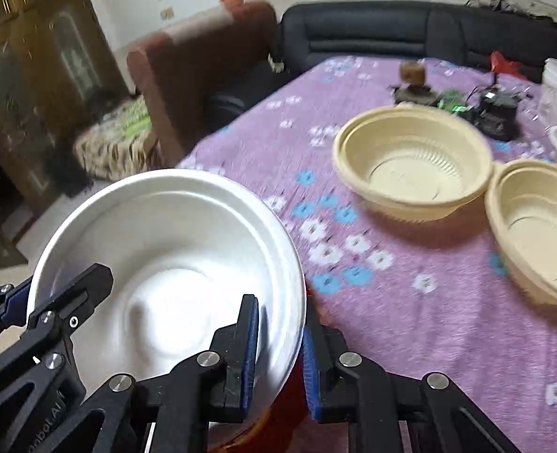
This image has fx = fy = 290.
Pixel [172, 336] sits 14.0 cm from the camera.
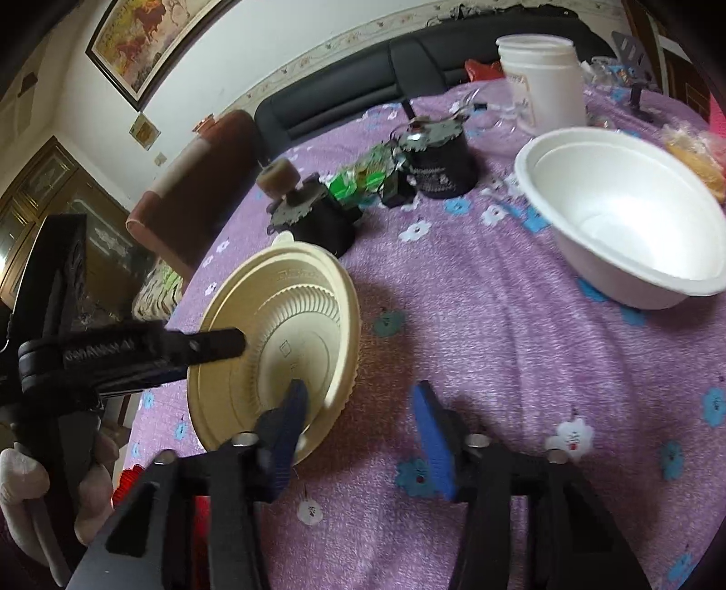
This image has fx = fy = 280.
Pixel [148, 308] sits 176.0 cm from the camera.
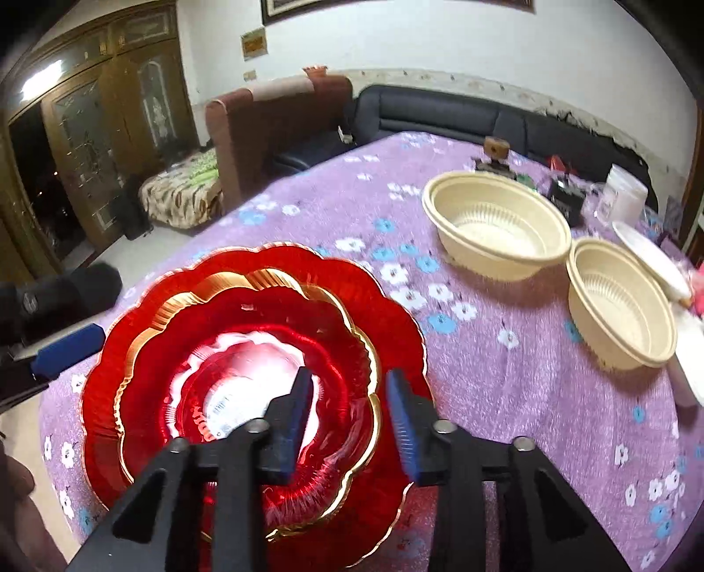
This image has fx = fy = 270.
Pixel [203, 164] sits 162.9 cm from the camera.
